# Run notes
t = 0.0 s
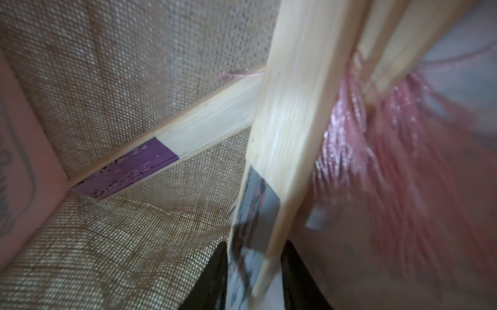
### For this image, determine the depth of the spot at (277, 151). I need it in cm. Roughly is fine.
7 cm

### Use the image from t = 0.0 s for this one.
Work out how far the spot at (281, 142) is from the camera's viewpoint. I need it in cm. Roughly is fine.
7 cm

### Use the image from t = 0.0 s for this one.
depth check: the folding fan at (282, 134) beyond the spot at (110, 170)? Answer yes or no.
No

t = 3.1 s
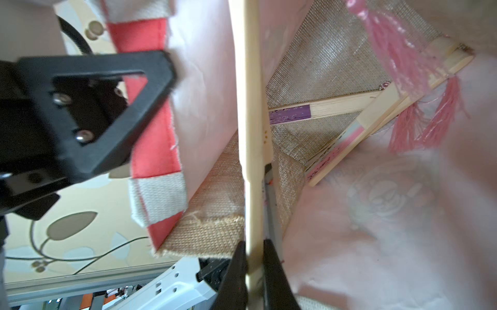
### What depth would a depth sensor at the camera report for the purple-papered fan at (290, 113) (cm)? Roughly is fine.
25 cm

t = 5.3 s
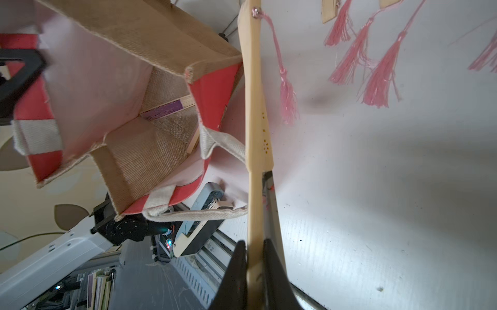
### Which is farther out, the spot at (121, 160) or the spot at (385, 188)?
The spot at (121, 160)

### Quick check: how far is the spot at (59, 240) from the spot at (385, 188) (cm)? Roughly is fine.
53 cm

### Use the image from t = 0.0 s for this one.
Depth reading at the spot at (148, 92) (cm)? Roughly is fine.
8 cm

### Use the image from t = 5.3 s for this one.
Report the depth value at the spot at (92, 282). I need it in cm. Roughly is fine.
66 cm

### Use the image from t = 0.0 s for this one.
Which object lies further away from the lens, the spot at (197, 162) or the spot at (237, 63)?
The spot at (197, 162)

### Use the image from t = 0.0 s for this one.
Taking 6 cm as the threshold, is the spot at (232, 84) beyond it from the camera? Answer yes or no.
Yes

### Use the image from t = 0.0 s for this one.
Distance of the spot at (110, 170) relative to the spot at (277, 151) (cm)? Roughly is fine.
11 cm

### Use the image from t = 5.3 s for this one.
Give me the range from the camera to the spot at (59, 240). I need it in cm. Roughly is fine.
32 cm

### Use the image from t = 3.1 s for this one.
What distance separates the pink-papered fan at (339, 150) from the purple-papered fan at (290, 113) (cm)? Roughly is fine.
8 cm

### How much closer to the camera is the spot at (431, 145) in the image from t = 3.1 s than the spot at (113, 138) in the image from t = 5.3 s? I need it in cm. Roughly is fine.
8 cm

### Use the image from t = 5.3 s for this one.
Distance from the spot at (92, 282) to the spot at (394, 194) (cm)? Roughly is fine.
99 cm

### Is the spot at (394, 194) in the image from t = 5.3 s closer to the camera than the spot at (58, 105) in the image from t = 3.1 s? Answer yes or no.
No

